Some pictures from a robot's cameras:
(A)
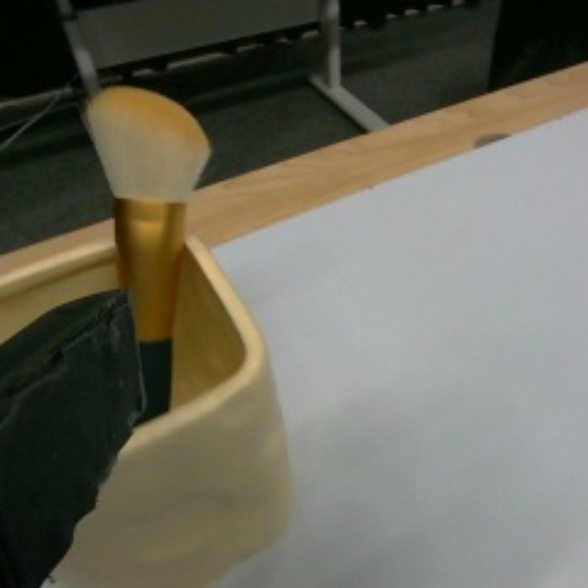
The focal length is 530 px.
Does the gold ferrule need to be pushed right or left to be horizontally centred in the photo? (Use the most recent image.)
right

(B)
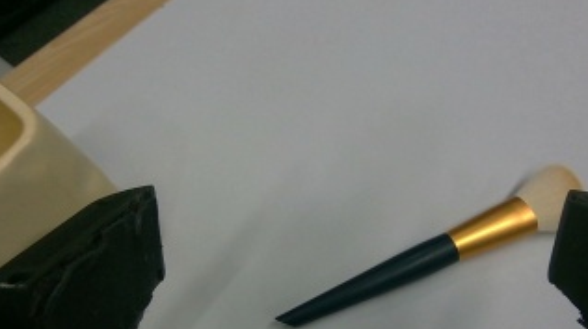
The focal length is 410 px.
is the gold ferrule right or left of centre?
right

